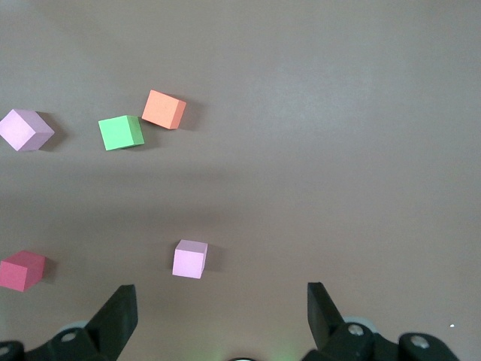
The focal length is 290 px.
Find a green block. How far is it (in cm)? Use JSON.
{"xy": [121, 131], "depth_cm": 57.8}
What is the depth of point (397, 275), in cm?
67.0
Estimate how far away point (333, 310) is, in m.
0.12
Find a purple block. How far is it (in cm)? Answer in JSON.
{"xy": [24, 129], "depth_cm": 58.4}
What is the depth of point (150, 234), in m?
0.68
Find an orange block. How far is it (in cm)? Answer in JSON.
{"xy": [164, 109], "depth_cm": 56.8}
